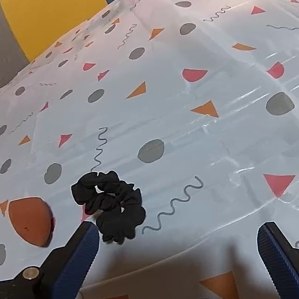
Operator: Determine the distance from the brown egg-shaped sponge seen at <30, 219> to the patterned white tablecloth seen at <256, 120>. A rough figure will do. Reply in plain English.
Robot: roughly 25 centimetres
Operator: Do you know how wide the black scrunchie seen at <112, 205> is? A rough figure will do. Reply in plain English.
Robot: 6 centimetres, roughly.
